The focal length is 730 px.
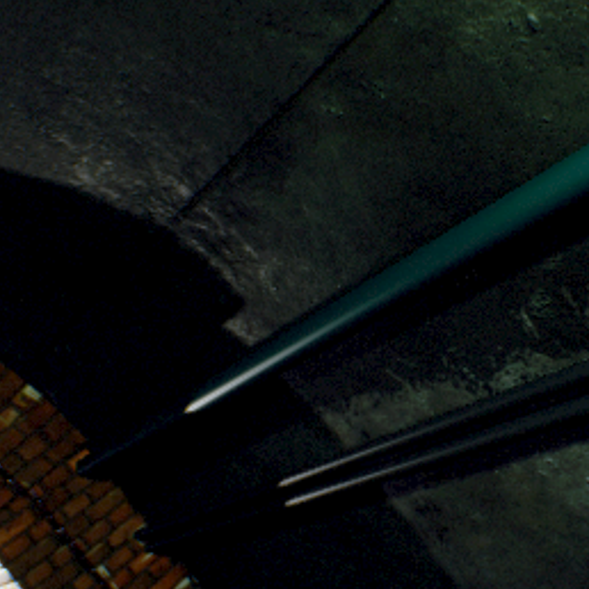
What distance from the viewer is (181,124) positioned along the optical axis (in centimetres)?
246

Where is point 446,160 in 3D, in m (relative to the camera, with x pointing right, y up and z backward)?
(0.43, 0.37, -1.97)

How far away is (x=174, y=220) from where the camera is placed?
2.82 m

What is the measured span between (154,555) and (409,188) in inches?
124

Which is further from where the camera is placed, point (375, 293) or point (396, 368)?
point (396, 368)

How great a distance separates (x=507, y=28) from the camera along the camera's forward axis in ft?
5.46

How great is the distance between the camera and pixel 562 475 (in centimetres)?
226

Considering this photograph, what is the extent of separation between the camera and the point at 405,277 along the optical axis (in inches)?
83.4

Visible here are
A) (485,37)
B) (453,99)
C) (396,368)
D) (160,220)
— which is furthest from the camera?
(160,220)

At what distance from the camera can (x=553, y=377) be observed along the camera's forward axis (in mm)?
1993

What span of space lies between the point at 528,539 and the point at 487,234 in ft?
4.25

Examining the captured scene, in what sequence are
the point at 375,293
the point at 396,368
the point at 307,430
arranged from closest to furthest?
the point at 375,293 < the point at 396,368 < the point at 307,430

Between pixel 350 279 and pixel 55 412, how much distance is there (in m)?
2.55

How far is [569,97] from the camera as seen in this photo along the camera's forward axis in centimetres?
165

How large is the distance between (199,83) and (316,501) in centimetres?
171

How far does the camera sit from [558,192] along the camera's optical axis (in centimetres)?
165

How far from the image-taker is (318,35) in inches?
78.1

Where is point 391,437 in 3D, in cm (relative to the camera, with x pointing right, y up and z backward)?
(36, -51, -259)

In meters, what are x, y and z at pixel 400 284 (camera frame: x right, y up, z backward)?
(0.33, 0.03, -2.13)

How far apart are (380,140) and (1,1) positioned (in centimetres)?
114

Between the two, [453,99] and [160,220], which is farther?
[160,220]

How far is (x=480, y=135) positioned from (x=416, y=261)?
1.35 ft

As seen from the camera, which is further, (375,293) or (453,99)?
(375,293)
